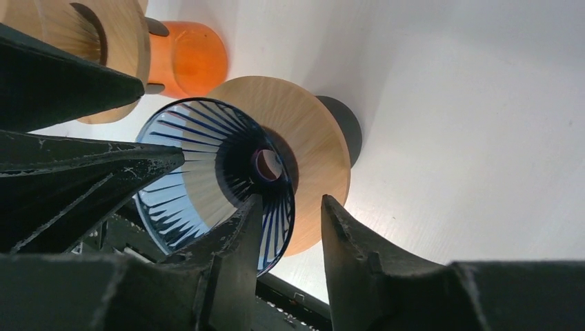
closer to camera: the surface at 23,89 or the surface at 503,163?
surface at 23,89
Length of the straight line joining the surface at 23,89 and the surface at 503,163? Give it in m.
0.340
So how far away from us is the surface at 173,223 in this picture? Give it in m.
0.171
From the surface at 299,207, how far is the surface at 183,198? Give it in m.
0.071
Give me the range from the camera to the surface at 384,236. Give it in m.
0.319
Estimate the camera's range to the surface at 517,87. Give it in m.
0.249
